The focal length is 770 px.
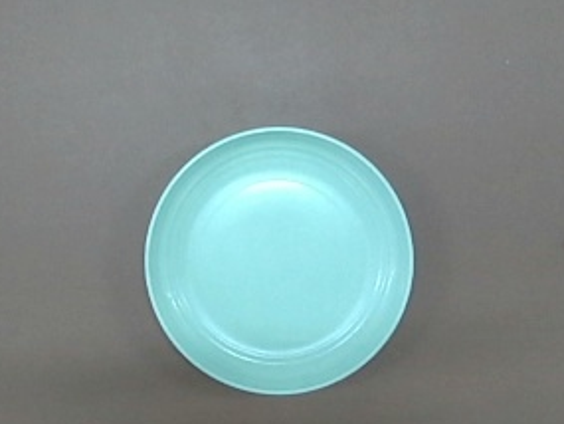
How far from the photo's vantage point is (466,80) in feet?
1.944

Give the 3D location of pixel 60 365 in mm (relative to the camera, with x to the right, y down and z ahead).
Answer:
(-172, 119, 584)

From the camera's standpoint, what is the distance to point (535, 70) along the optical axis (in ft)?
1.953

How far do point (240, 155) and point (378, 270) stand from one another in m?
0.135

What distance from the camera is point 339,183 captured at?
0.581 meters

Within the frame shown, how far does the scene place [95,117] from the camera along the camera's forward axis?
57.8 centimetres

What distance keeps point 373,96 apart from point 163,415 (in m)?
0.294

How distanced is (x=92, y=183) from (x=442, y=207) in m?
0.269

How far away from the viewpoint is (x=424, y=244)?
0.596 m

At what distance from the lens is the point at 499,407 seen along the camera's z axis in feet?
1.983

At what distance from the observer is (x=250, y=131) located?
559mm

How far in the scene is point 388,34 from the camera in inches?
23.14

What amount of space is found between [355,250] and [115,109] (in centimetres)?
21.1

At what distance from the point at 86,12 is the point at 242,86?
0.130m

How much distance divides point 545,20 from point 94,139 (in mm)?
355

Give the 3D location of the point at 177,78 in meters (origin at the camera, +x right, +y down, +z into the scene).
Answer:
(-0.080, -0.101, 0.580)

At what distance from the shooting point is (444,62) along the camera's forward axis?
1.939 feet

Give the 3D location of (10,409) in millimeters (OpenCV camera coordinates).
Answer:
(-211, 153, 583)
